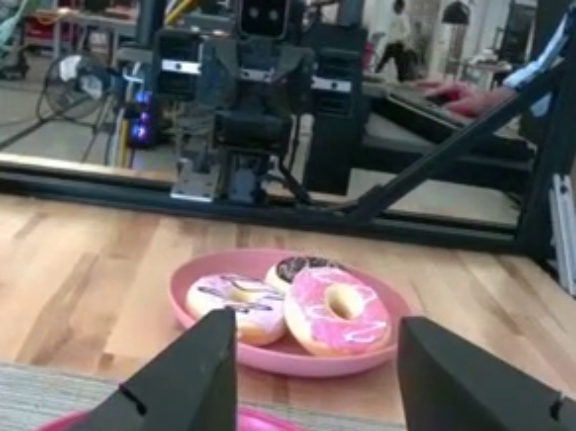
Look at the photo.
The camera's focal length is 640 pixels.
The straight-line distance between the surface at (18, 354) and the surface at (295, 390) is 186 mm.
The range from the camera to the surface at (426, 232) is 750 mm.
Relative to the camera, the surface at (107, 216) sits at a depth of 666 mm.
